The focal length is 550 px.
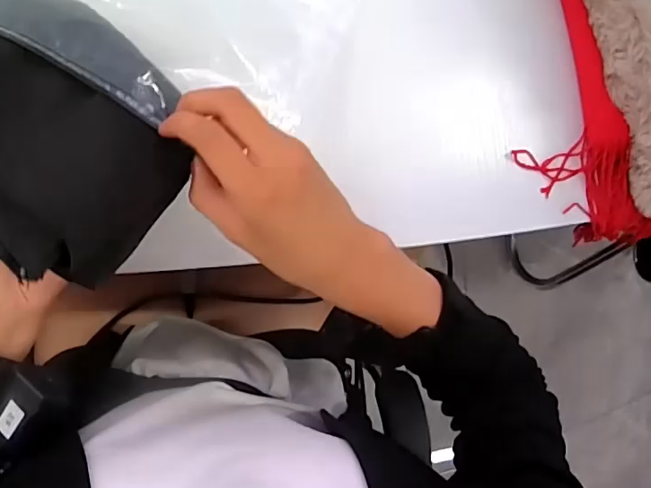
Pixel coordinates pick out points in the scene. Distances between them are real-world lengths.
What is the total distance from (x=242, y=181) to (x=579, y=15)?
0.38 metres

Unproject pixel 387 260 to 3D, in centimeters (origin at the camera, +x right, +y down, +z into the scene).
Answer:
(3.6, 0.9, 31.2)

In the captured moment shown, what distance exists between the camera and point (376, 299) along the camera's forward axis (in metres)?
0.31

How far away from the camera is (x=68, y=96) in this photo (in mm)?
261

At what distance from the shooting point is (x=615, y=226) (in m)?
0.47

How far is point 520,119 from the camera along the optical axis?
0.44 metres

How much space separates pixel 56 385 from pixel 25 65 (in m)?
0.18

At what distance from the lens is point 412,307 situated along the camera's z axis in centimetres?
32.3

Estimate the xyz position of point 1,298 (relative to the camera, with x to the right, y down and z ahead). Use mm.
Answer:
(-178, 34, 269)

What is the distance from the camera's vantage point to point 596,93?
447 millimetres

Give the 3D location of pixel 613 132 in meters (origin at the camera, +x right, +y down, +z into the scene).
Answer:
(0.273, -0.086, 0.449)

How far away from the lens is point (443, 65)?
0.41m

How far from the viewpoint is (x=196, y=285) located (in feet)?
2.06

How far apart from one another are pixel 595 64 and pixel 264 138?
353mm

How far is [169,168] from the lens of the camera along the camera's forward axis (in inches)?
11.53
